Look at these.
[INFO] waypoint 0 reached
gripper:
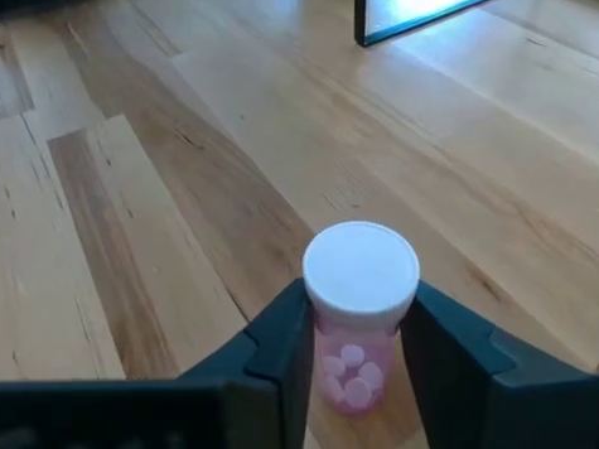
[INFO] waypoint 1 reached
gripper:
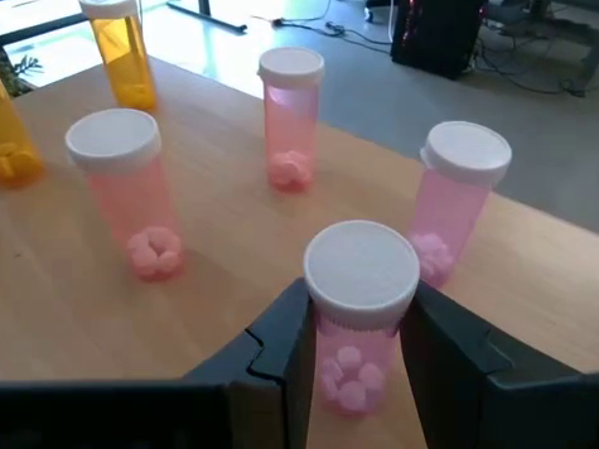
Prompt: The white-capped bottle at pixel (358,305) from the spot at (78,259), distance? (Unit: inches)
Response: 5.2

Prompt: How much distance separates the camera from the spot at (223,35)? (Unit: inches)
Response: 105.8

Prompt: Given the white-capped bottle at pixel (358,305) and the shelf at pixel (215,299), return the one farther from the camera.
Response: shelf

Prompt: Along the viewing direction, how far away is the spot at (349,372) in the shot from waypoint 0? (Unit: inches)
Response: 4.2

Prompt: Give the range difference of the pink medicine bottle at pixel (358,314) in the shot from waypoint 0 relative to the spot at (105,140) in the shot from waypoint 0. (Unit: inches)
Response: -6.0

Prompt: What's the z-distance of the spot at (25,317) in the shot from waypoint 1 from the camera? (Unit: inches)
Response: 5.9

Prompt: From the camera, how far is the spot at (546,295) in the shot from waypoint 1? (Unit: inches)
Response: 6.5

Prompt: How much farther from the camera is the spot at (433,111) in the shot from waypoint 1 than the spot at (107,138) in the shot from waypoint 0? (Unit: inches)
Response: 74.7

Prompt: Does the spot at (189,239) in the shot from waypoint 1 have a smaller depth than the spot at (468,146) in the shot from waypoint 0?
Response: yes

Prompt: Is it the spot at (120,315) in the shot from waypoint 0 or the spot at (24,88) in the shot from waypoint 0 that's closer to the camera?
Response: spot at (120,315) in the shot from waypoint 0

